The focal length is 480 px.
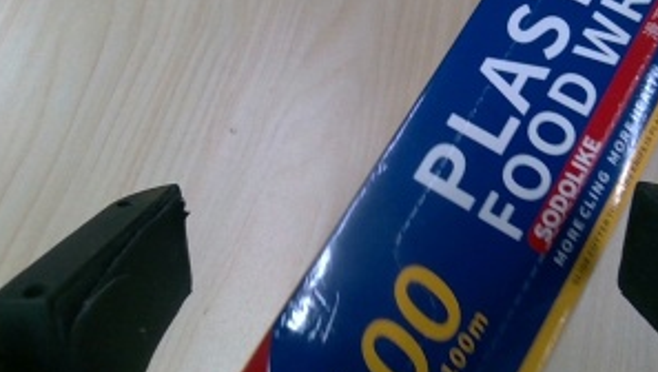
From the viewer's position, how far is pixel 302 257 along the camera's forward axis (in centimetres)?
21.3

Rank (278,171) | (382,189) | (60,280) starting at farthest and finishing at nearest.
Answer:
(278,171)
(382,189)
(60,280)

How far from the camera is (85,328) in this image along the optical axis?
0.06 meters

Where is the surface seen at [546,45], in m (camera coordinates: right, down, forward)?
(0.043, -0.028, 0.091)

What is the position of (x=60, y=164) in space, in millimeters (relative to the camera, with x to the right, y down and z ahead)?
(-121, -10, 225)

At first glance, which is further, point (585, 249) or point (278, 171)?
point (278, 171)

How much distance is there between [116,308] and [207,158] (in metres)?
0.16

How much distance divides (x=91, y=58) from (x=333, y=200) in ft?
0.45

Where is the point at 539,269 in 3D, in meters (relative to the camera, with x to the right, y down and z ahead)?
(0.043, 0.017, 0.096)

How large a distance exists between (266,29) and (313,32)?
0.02 meters

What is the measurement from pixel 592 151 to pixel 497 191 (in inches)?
0.90

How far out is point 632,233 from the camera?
3.47 inches

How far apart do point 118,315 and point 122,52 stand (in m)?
0.20

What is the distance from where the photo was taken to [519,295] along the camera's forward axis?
95mm

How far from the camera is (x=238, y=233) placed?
0.22 metres

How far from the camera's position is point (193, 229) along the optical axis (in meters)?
0.22

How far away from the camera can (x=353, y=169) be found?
8.69 inches

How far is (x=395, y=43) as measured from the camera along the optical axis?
23.4 centimetres

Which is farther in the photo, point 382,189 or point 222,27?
point 222,27

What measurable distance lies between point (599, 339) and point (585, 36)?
6.21 inches

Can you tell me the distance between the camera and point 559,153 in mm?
100

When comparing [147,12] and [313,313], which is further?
[147,12]

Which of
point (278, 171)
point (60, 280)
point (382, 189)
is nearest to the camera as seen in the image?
point (60, 280)
